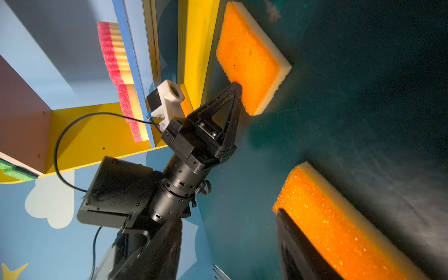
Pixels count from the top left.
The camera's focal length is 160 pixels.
the orange sponge horizontal side vs hand: right
remaining stroke from the gripper tips to the orange sponge: 5.0 inches
the orange sponge vertical offset from gripper line, gripper frame: up: 2.7 inches
